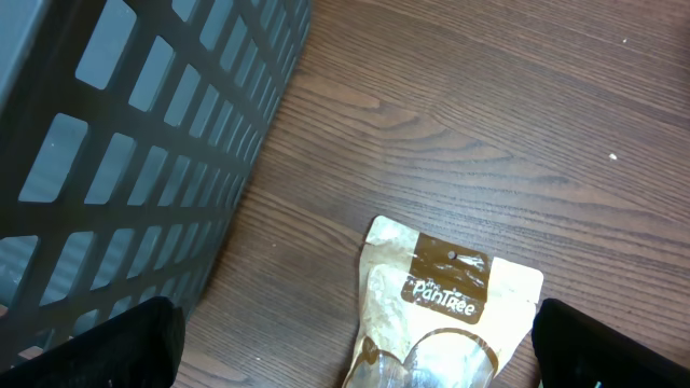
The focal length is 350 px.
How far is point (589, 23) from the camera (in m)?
0.331
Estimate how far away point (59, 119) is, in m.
0.099
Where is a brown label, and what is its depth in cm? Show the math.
Location: (446, 285)
Edge pixels: (411, 267), (486, 291)
Span in the image = sqrt((486 - 411)**2 + (291 - 267)**2) = 79 px
True span ~ 6.9 cm
Distance = focal length * true span / span in the image = 350 * 6.9 / 79 = 30.6 cm
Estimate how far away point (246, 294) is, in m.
0.326
